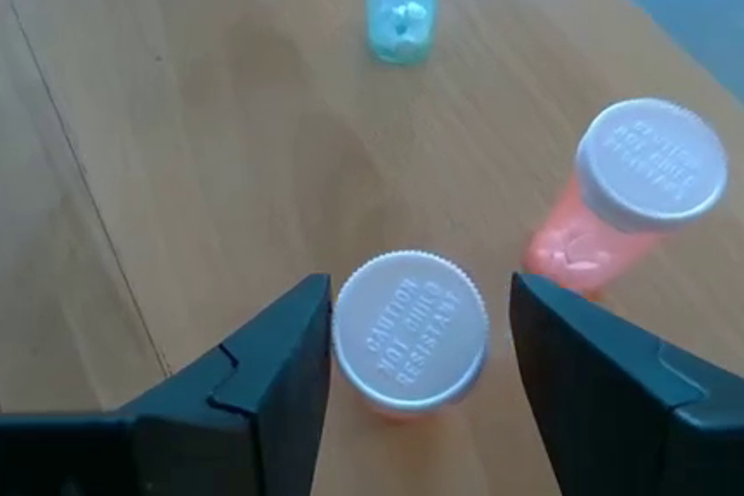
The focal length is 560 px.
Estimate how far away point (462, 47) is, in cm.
19.5
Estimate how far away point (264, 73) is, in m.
0.19
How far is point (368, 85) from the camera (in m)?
0.19
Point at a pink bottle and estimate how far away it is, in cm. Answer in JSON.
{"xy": [649, 179], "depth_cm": 10.5}
